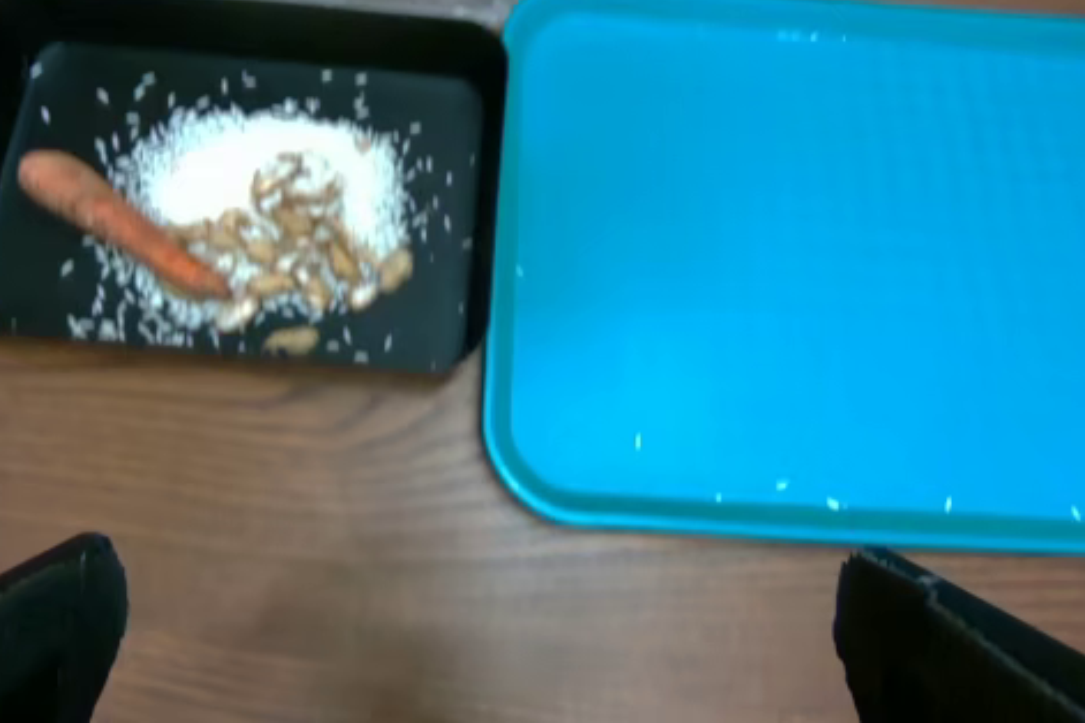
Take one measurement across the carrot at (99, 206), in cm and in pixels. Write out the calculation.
True size ≈ 11.8 cm
Endpoints: (22, 159), (230, 287)
Apparent size = √((230 - 22)² + (287 - 159)²) = 244 px
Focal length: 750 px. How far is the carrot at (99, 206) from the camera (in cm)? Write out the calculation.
Distance = focal length · true size / apparent size = 750 · 11.8 / 244 = 36.3 cm
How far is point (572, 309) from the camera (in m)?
0.383
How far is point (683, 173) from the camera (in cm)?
41.0
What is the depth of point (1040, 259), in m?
0.407
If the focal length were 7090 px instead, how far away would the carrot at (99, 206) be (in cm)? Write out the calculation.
Distance = focal length · true size / apparent size = 7090 · 11.8 / 244 = 342.9 cm
